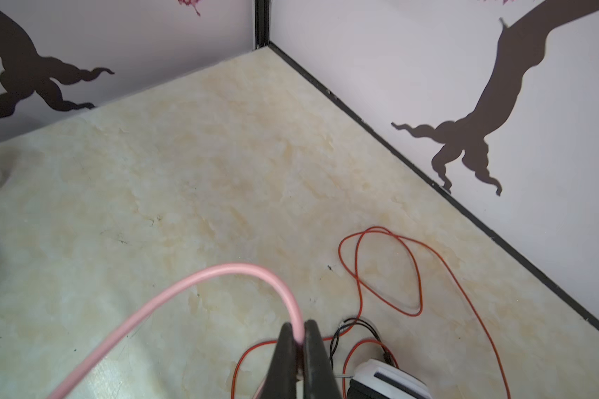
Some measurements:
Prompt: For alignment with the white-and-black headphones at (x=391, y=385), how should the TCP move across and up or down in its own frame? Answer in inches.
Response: 4.0 in right, 7.5 in down.

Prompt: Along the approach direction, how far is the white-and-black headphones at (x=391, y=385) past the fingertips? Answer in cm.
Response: ~7.7 cm.

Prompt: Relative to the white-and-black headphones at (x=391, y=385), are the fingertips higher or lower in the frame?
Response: Higher.

